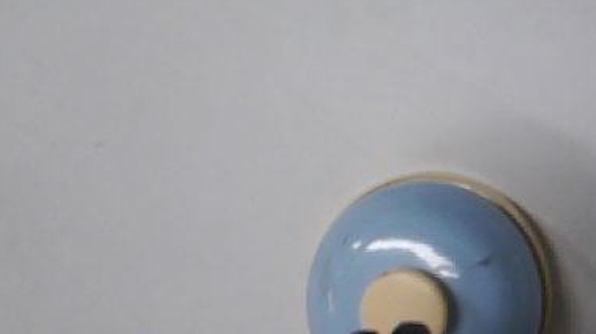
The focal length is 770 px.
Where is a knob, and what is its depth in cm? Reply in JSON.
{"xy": [404, 301], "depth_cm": 17.3}
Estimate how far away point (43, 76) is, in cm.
24.2
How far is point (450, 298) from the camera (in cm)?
17.7
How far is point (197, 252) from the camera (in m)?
0.23
